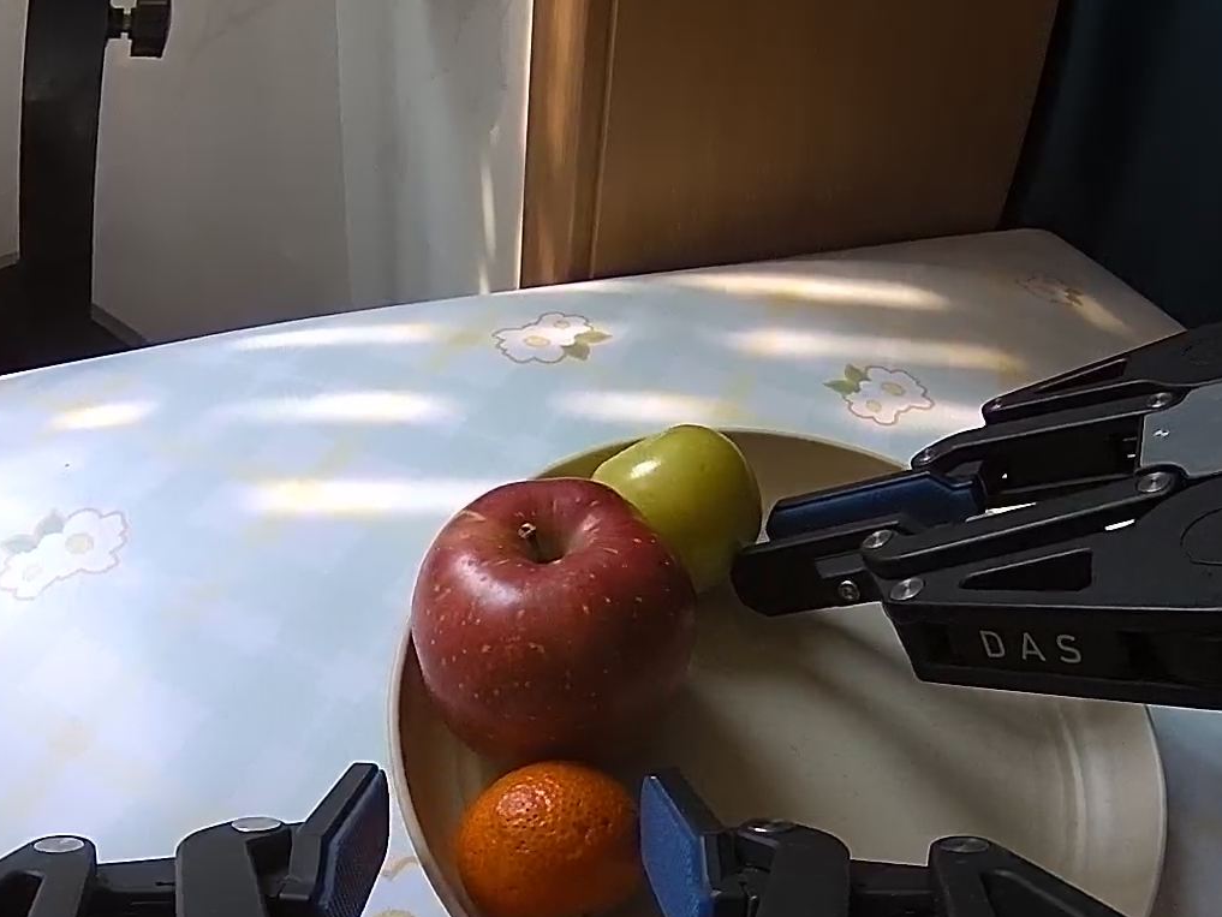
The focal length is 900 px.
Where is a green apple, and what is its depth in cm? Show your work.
Pixel: (690, 483)
Edges: (644, 440), (744, 545)
Size in pixels = sqrt((744 - 644)**2 + (545 - 440)**2) = 145 px
True size ~ 3.8 cm
Depth = focal length * true size / size in pixels = 900 * 3.8 / 145 = 23.6 cm
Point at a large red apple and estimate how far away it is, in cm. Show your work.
Pixel: (549, 602)
Edges: (440, 712), (651, 530)
Size in pixels = sqrt((651 - 440)**2 + (712 - 530)**2) = 279 px
True size ~ 5.8 cm
Depth = focal length * true size / size in pixels = 900 * 5.8 / 279 = 18.7 cm
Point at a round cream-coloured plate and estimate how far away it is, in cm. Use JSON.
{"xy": [797, 716], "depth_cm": 22.6}
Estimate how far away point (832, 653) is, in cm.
24.1
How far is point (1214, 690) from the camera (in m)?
0.108
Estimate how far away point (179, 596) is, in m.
0.254
